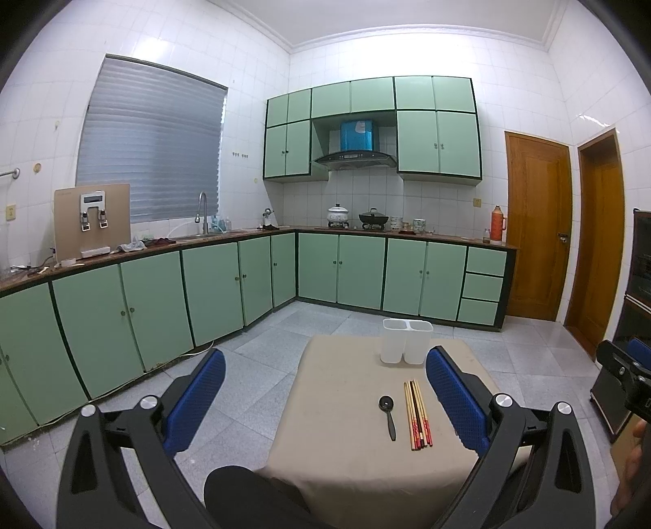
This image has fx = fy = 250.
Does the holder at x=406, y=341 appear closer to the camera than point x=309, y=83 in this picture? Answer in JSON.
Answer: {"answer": true}
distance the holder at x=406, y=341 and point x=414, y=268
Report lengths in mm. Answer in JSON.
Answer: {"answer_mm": 1537}
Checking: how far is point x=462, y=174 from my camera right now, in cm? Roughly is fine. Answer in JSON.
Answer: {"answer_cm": 181}
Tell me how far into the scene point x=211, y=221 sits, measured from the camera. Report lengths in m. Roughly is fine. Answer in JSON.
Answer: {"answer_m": 2.15}
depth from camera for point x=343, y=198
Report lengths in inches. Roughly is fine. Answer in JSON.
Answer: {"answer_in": 110}
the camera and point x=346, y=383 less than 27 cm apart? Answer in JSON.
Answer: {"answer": false}
